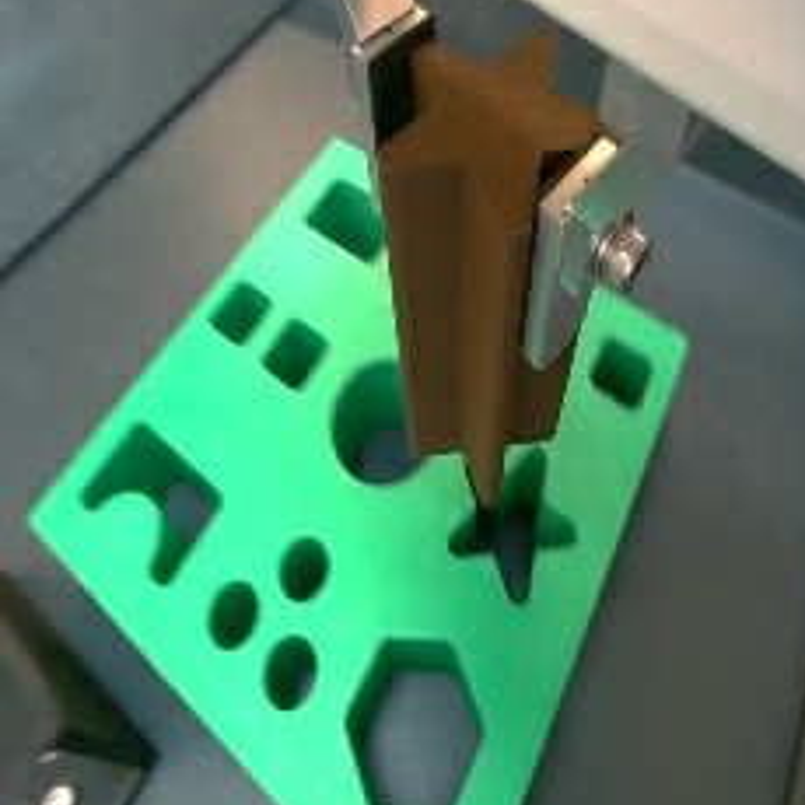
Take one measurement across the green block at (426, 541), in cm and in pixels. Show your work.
Real size: about 22.9 cm
Opposite edges: (141, 380), (583, 630)
Size in the image = sqrt((583 - 141)^2 + (630 - 380)^2) = 508 px
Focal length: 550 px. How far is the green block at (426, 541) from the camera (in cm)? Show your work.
Depth = focal length * real size / size in the image = 550 * 22.9 / 508 = 24.8 cm
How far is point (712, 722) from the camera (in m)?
0.25
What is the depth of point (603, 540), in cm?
23.5
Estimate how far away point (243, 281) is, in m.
0.30
